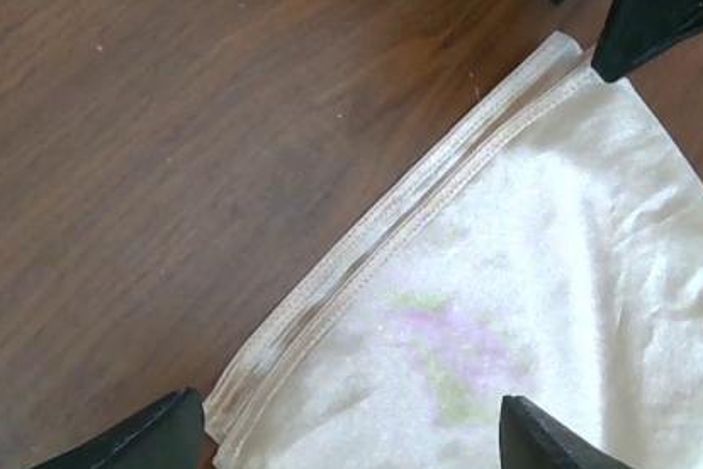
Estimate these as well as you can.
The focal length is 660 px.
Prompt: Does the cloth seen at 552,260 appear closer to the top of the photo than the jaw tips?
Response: yes

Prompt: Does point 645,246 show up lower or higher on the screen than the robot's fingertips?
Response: higher

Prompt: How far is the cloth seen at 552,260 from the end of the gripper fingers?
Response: ~0.181 m

